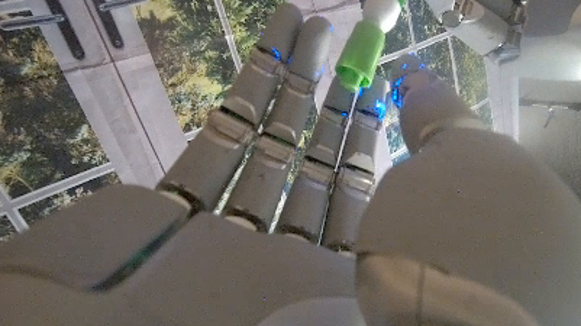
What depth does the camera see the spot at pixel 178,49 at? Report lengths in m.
Roughly 0.501 m.
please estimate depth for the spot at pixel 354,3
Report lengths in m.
Roughly 0.608 m.
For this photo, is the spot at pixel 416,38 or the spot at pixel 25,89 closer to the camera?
The spot at pixel 25,89.
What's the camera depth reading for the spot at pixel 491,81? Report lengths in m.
Roughly 0.811 m.
